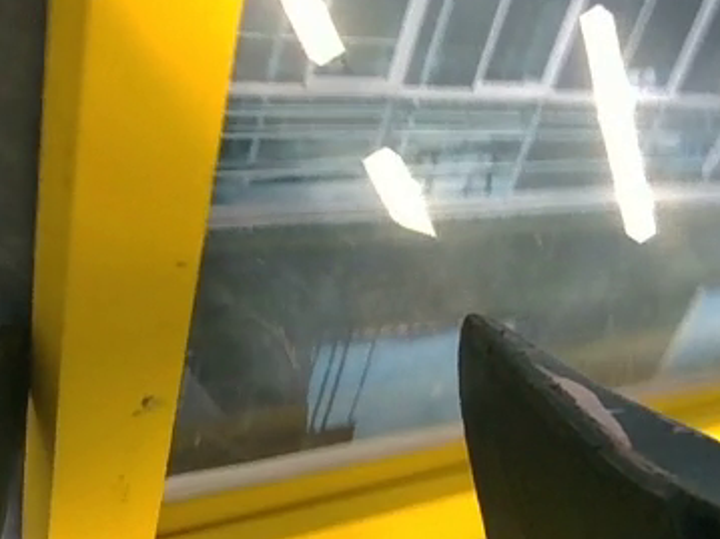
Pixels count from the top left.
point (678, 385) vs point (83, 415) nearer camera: Point (83, 415)
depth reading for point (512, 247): 0.195 m
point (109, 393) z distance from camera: 0.135 m
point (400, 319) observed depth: 0.192 m
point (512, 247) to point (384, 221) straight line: 0.037 m
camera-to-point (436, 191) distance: 0.174 m
